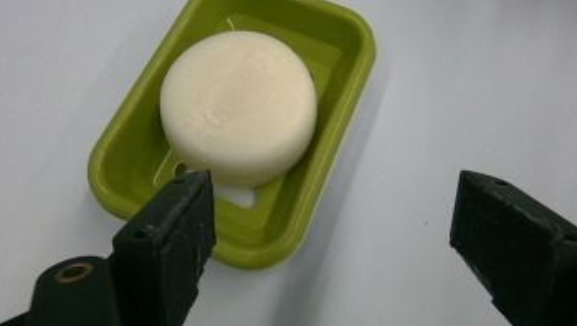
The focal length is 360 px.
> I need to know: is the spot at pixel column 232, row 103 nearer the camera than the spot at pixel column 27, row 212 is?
yep
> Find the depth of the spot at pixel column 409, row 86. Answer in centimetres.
20.2 cm
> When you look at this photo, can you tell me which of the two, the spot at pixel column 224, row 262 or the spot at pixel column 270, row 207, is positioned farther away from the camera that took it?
the spot at pixel column 270, row 207
